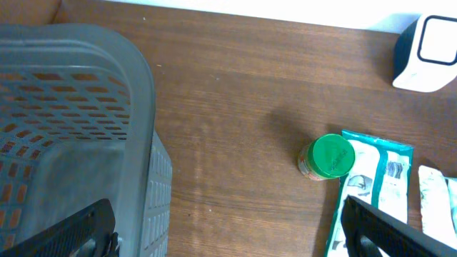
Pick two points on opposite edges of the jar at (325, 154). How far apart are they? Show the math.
Actual span ≈ 6.6 cm
Endpoints: (323, 135), (329, 178)
Span in the image = √((329 - 323)² + (178 - 135)²) = 43 px
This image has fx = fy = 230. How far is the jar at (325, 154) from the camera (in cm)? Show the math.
Distance from the camera = focal length × actual span / span in the image = 230 × 6.6 / 43 = 35.3 cm
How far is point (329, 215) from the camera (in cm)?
40.7
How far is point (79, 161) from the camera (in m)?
0.41
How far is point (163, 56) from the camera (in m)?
0.50
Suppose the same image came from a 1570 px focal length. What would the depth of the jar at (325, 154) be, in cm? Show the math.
Distance from the camera = focal length × actual span / span in the image = 1570 × 6.6 / 43 = 241.0 cm
